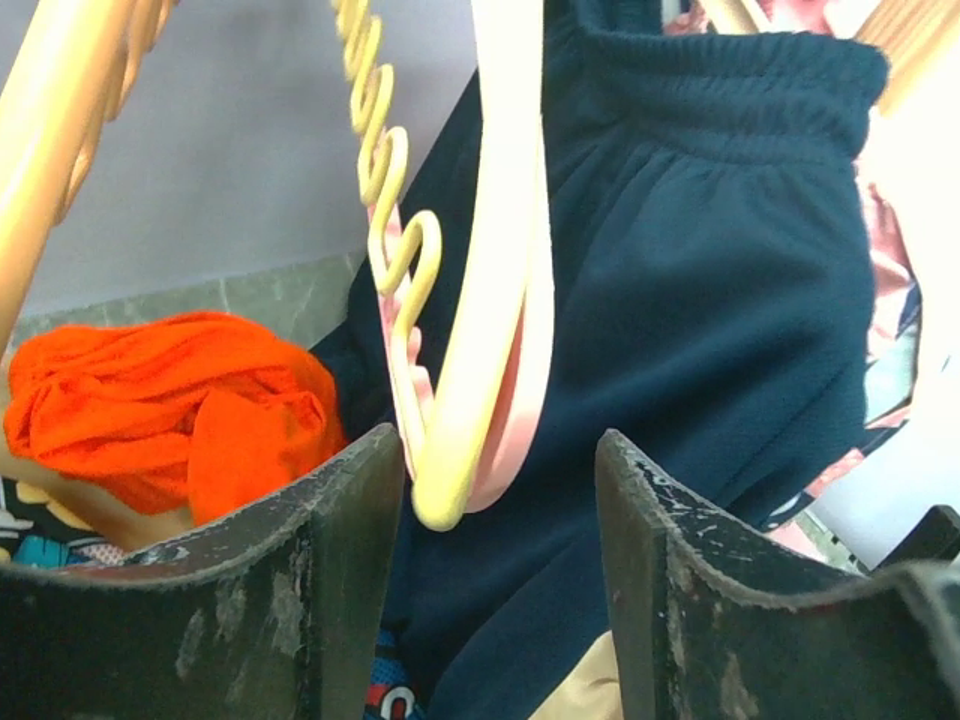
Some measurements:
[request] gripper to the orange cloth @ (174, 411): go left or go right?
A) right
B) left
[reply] B) left
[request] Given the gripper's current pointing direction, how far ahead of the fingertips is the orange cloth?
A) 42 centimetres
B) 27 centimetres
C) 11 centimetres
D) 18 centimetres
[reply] D) 18 centimetres
